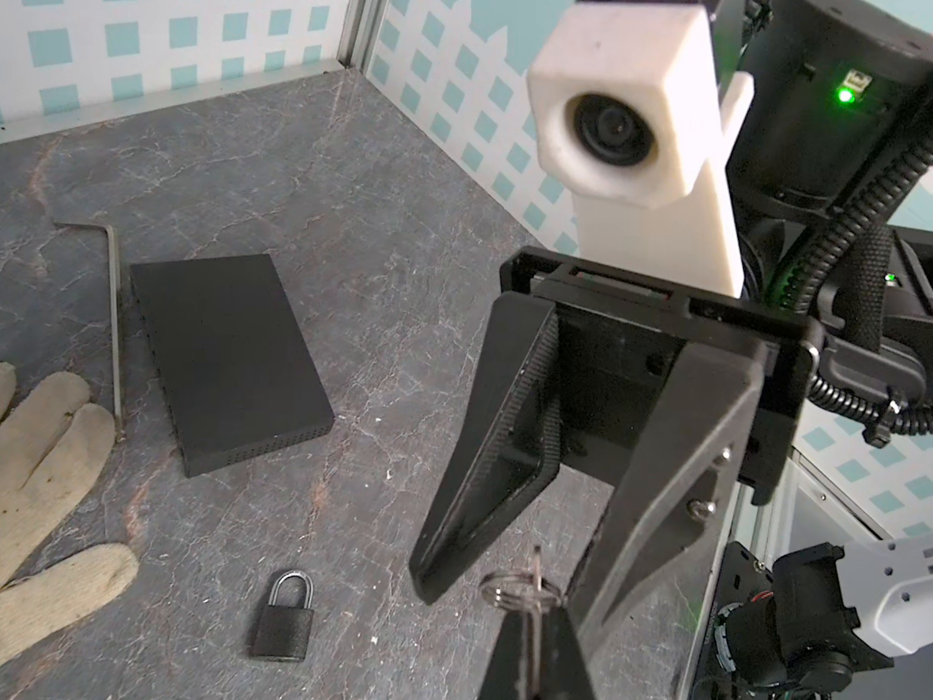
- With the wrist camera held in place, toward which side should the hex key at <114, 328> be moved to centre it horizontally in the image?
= right
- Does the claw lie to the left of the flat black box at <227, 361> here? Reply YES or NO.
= NO
